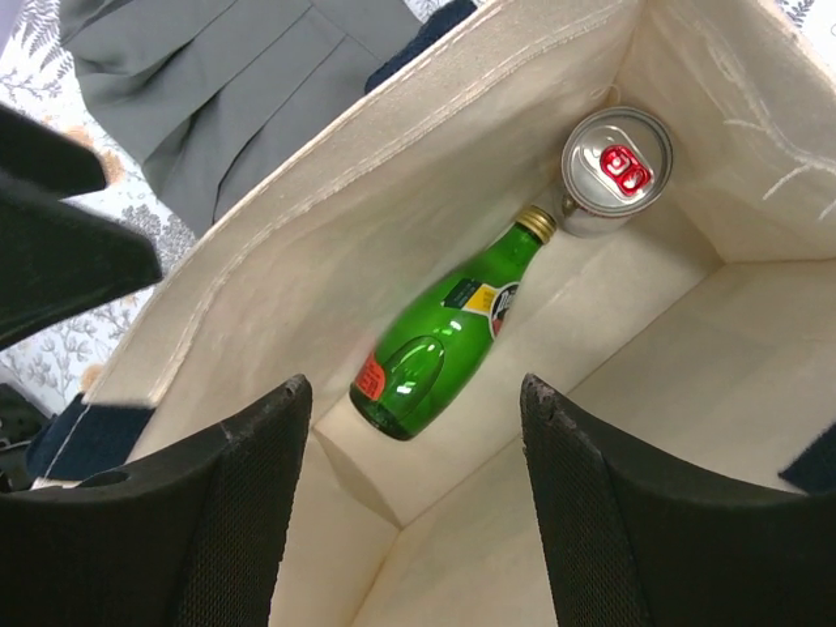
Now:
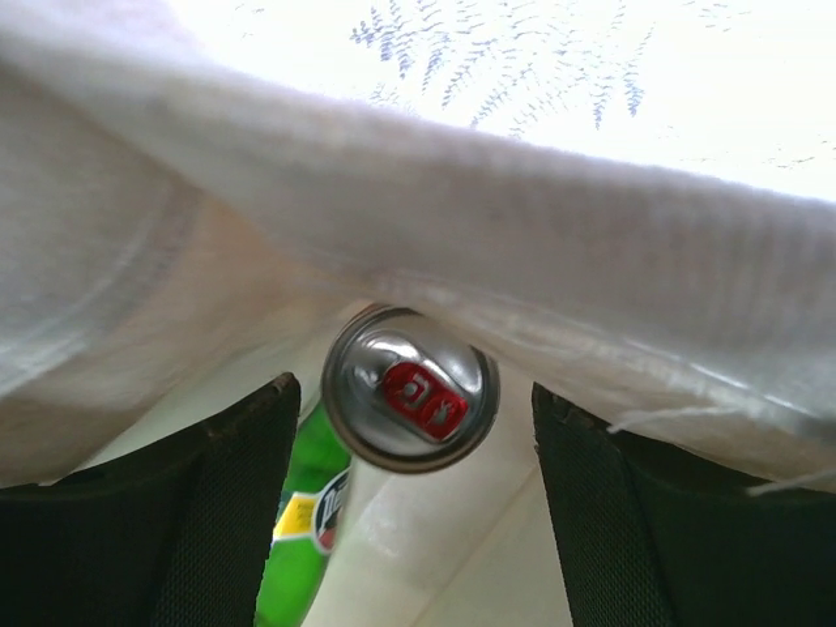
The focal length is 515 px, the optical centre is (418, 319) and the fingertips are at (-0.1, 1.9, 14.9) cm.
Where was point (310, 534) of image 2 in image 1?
[488, 316]
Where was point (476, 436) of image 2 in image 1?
[650, 199]
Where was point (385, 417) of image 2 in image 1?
[597, 177]
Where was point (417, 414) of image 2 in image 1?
[618, 178]
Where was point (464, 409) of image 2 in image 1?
[647, 179]
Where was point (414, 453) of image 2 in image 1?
[611, 205]
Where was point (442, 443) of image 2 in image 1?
[629, 200]
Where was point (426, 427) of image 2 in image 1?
[621, 187]
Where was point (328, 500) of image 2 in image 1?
[503, 297]
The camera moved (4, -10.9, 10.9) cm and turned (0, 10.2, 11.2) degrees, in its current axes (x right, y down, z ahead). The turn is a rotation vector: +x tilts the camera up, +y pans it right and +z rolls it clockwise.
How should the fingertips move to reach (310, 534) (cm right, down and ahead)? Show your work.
In image 1: (488, 316)
Lens distortion: small
Without the rotation = (488, 316) rotated by (0, -10.2, -11.2) degrees = (395, 312)
Shift in y = 312 − 534 = -222 px
Pixels from centre = 312 − 319 = -7 px
Depth = (focal length × move down − pixels from centre × move ahead) / shift = (515 × (-10.9) − (-7) × 10.9) / (-222) = (-5613.5 − (-76.3)) / (-222) = -5537.2 / (-222) = 24.9 cm
Right of the camera = (x − centre x) × depth / focal length = (310 − 418) × 24.9 / 515 = -5.2 cm
Down from the camera = (y − centre y) × depth / focal length = (534 − 319) × 24.9 / 515 = 10.4 cm
From the fingertips = (right, down, depth) − fingertips = (-5.2, 10.4, 24.9) − (-0.1, 1.9, 14.9) = (-5.1, 8.5, 10.0) cm
Between the fingers? no
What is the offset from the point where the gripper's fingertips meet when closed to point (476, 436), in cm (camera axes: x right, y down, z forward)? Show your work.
In image 1: (650, 199)
Lens distortion: small
Without the rotation = (650, 199) rotated by (0, -10.2, -11.2) degrees = (522, 174)
Shift in y = 174 − 436 = -262 px
Pixels from centre = 174 − 319 = -145 px
Depth = (focal length × move down − pixels from centre × move ahead) / shift = (515 × (-10.9) − (-145) × 10.9) / (-262) = (-5613.5 − (-1580.5)) / (-262) = -4033 / (-262) = 15.4 cm
Right of the camera = (x − centre x) × depth / focal length = (476 − 418) × 15.4 / 515 = 1.7 cm
Down from the camera = (y − centre y) × depth / focal length = (436 − 319) × 15.4 / 515 = 3.5 cm
From the fingertips = (right, down, depth) − fingertips = (1.7, 3.5, 15.4) − (-0.1, 1.9, 14.9) = (1.8, 1.6, 0.5) cm
Between the fingers? maybe
